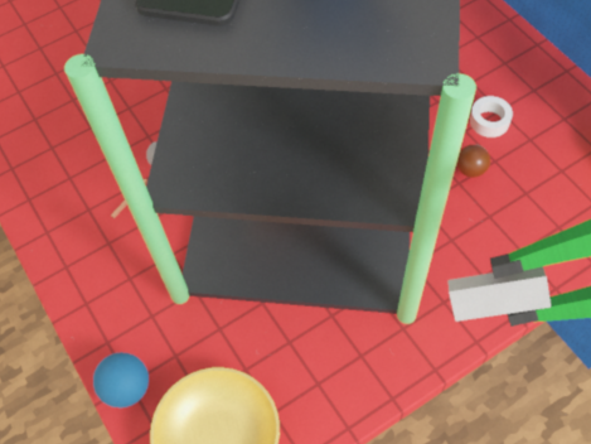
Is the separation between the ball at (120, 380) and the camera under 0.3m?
no
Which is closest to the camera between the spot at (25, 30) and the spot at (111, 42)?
the spot at (111, 42)
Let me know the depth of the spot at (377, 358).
0.797m
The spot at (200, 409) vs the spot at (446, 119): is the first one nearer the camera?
no
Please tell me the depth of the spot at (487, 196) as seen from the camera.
0.891m
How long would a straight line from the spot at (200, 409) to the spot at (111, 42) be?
0.412m
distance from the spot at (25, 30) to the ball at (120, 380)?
0.575m
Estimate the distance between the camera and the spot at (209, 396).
0.776m
